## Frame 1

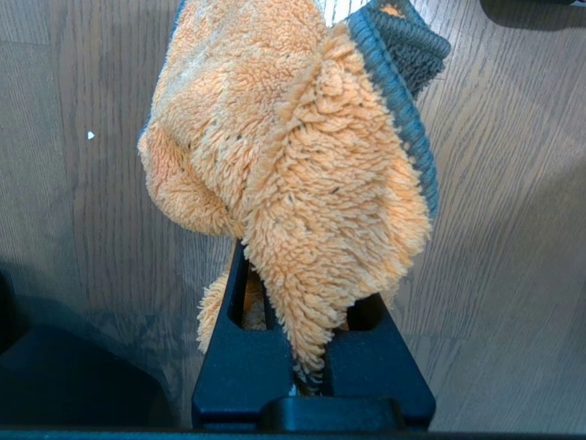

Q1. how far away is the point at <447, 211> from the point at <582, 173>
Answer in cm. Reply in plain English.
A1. Best guess: 14.2 cm.

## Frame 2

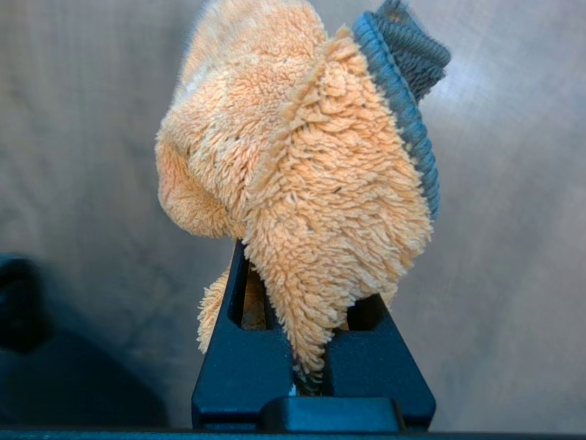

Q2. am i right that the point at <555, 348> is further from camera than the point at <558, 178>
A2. yes

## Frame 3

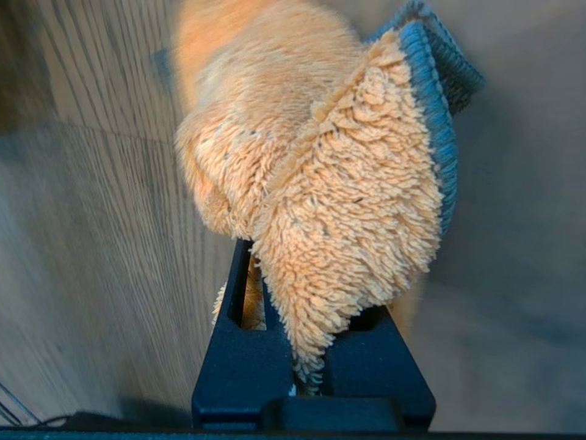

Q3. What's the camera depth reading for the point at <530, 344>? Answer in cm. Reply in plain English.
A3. I'd say 20.3 cm.

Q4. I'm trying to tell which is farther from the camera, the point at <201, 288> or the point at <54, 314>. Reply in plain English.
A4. That's the point at <54, 314>.

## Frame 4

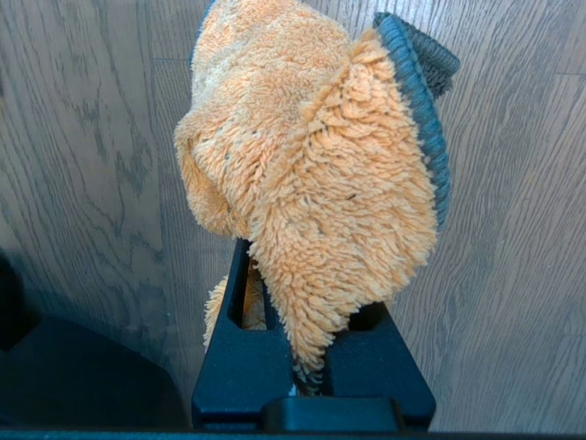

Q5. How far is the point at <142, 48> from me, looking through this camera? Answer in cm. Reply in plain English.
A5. The depth is 35.9 cm.

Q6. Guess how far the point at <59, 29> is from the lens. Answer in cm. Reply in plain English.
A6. That's 34.7 cm.

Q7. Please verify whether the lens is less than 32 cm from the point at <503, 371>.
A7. no

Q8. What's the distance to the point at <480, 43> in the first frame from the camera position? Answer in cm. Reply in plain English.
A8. About 37.5 cm.

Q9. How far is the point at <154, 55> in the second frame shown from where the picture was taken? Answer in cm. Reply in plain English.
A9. Roughly 39.3 cm.

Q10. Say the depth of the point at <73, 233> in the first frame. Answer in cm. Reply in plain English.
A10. The depth is 43.1 cm.

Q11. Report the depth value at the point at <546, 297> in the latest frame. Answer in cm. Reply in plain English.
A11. The point at <546, 297> in the latest frame sits about 51.7 cm away.

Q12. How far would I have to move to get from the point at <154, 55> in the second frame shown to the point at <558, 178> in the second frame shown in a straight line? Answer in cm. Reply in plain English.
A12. 43.9 cm or so.

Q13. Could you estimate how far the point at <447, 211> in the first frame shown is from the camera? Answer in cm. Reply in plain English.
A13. About 43.8 cm.

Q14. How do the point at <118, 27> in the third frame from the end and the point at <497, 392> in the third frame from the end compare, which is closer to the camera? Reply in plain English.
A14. The point at <118, 27> in the third frame from the end, by the look of it.

